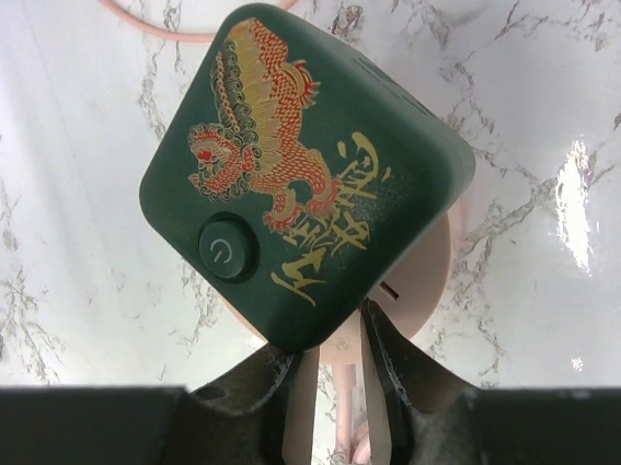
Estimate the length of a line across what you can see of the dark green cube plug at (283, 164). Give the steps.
Actual span ≈ 5.4 cm
Edge pixels: (193, 81), (392, 265)
Span in the image = √((392 - 193)² + (265 - 81)²) = 271 px
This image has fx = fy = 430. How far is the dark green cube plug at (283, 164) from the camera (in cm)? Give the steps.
Depth = focal length × actual span / span in the image = 430 × 5.4 / 271 = 8.6 cm
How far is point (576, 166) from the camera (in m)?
0.142
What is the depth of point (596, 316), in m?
0.153
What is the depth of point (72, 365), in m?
0.275
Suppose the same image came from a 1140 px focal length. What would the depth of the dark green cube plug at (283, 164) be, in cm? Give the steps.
Depth = focal length × actual span / span in the image = 1140 × 5.4 / 271 = 22.7 cm
